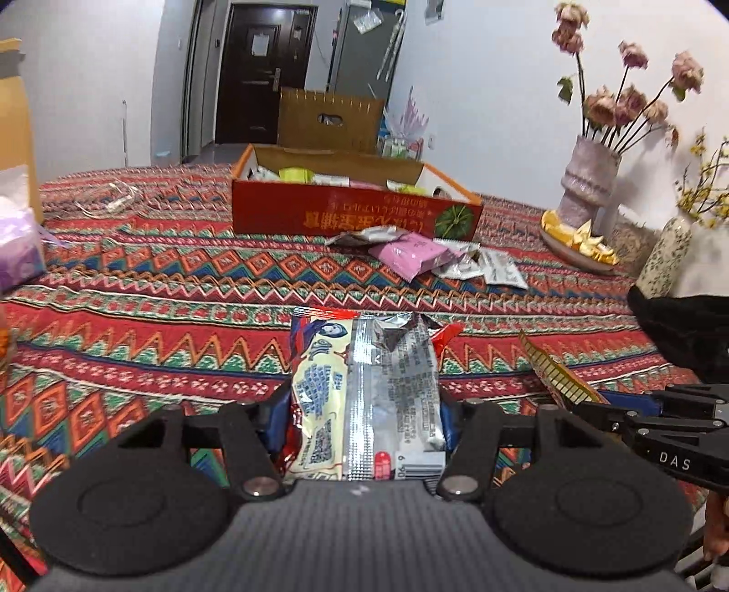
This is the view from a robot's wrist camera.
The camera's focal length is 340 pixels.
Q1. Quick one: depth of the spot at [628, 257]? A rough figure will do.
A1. Approximately 554 millimetres.

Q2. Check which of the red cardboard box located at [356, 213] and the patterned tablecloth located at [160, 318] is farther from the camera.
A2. The red cardboard box is the more distant one.

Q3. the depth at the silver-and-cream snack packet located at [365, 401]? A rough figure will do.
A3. The silver-and-cream snack packet located at [365, 401] sits about 120 millimetres away.

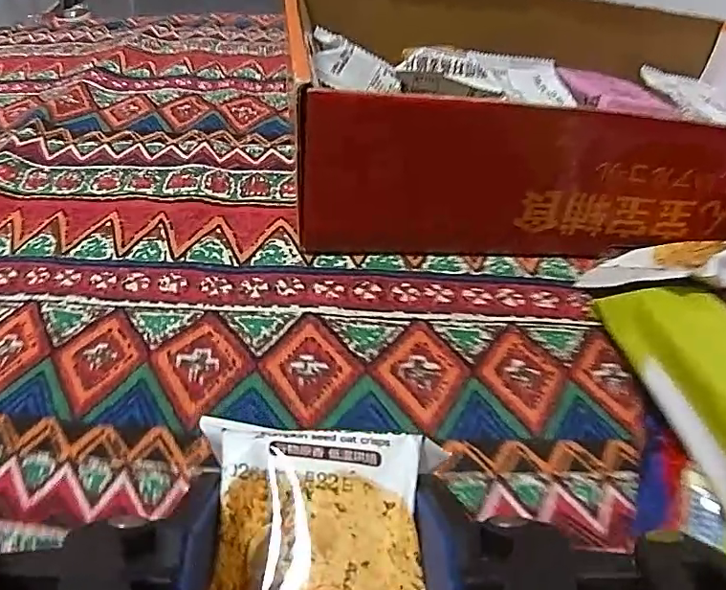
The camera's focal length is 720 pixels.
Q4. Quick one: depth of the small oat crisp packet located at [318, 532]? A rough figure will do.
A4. Approximately 132 millimetres.

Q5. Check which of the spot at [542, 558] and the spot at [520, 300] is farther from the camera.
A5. The spot at [520, 300] is the more distant one.

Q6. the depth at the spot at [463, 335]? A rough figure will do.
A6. The spot at [463, 335] sits about 250 millimetres away.

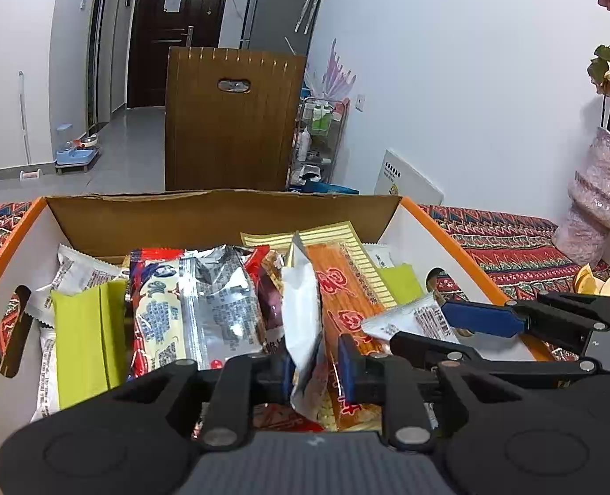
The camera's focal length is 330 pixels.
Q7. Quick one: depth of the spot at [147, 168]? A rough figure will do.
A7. Approximately 2145 millimetres.

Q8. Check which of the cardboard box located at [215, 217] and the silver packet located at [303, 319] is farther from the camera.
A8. The cardboard box is the more distant one.

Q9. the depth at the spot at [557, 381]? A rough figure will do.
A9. The spot at [557, 381] sits about 93 millimetres away.

